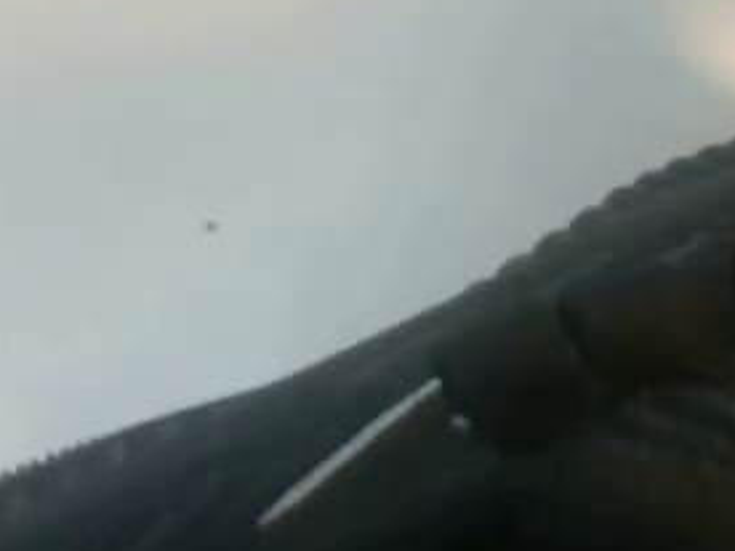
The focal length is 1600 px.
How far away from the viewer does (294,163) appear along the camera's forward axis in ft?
1.38

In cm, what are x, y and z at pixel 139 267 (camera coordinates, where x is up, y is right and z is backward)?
(0.2, -5.9, -41.2)

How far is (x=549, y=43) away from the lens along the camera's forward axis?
42.6cm

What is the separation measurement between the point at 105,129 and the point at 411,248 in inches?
3.47

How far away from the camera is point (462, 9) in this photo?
43.0 centimetres

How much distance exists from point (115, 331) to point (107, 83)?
69mm

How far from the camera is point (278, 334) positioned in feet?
1.33

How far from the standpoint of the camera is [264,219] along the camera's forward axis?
41.5 cm

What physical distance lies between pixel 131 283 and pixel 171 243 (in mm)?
15

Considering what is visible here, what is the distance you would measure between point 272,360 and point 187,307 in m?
0.03

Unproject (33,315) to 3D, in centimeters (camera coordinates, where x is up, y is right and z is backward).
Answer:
(-1.0, -8.7, -41.0)

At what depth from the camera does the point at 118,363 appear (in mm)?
405

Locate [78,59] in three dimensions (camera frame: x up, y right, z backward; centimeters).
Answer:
(5.8, -7.8, -43.1)

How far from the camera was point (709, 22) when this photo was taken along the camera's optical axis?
0.42m

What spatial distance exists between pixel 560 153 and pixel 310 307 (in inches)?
2.95

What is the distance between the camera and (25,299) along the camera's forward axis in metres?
0.41

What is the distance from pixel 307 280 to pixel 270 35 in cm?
6.9

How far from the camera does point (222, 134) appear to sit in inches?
16.64
